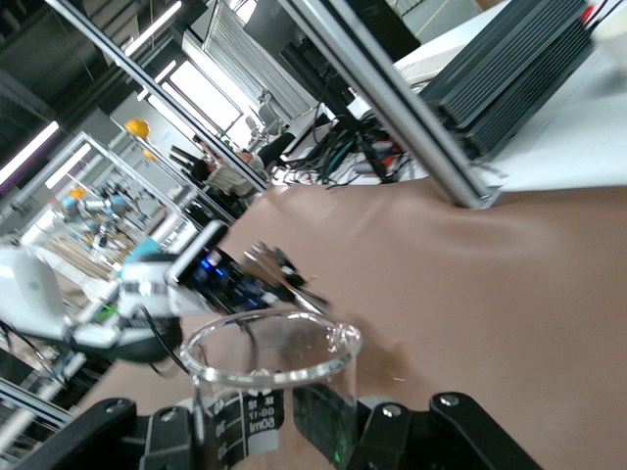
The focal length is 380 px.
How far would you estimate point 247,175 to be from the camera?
1543mm

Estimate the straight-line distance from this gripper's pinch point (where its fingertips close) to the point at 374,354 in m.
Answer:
0.318

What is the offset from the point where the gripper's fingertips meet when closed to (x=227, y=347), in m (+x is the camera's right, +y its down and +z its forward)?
(-0.021, -0.020, -0.028)

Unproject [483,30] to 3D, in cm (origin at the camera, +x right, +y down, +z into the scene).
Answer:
(27.4, -33.7, 61.4)

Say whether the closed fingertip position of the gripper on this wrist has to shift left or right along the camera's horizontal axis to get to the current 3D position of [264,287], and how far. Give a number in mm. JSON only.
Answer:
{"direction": "left", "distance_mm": 48}

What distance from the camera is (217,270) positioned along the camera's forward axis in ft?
1.386

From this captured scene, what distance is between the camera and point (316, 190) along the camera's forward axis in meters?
1.068

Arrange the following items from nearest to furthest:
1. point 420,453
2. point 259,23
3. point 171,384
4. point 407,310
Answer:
point 420,453
point 407,310
point 171,384
point 259,23

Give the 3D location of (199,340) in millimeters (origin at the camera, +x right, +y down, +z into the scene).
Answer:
(-39, 35, 128)

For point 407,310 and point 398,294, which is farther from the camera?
point 398,294

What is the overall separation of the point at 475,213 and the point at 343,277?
242 millimetres

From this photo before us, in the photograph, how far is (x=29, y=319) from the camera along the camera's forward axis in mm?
491

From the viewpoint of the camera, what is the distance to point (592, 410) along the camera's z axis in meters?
0.263

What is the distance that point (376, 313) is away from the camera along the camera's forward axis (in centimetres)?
51.1

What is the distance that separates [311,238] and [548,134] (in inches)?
19.67

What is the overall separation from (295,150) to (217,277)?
1105mm

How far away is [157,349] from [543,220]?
478 millimetres

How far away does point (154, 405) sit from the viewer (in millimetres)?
867

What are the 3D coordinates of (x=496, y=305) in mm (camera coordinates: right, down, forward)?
(181, 69, 379)

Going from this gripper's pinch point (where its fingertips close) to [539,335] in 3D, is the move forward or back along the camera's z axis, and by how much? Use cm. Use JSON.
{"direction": "forward", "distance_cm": 16.2}

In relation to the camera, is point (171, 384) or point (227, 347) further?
point (171, 384)

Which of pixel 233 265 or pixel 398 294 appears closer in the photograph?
pixel 233 265

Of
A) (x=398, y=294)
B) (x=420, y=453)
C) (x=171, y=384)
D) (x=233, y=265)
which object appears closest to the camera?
(x=420, y=453)

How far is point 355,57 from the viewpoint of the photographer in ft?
1.338

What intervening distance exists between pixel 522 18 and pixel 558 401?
51.6cm

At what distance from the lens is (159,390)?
0.912 meters

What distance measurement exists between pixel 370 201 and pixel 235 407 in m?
0.684
